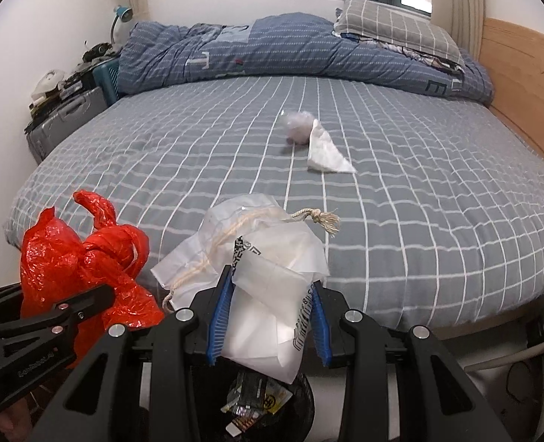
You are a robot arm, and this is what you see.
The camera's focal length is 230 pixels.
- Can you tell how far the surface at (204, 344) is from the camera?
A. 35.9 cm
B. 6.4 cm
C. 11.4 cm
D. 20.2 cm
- B
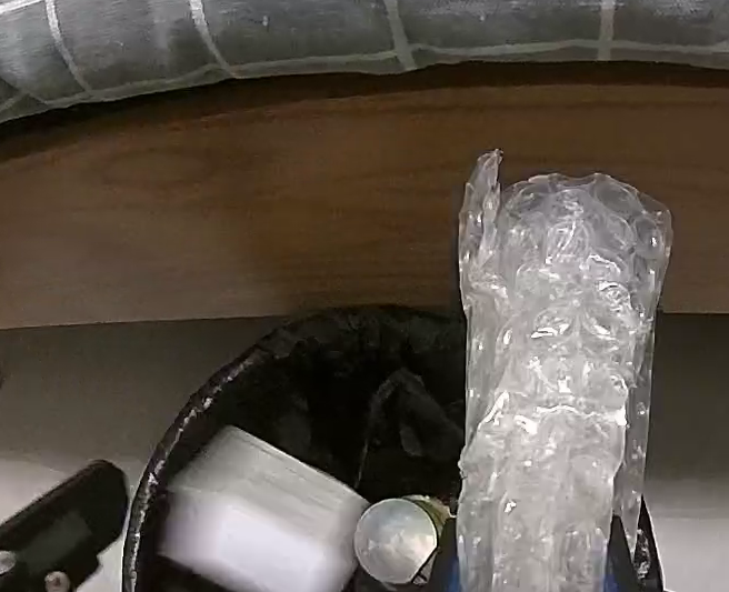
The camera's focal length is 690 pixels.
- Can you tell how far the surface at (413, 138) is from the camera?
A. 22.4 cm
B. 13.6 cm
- A
